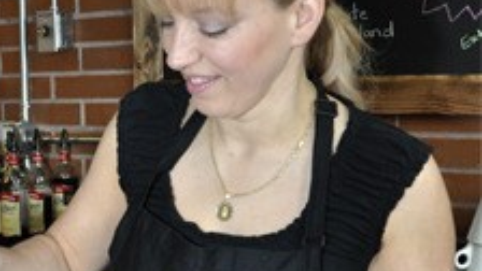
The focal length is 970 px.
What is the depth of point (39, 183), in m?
2.757
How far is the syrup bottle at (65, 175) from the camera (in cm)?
281.2
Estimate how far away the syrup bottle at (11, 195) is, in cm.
267.4
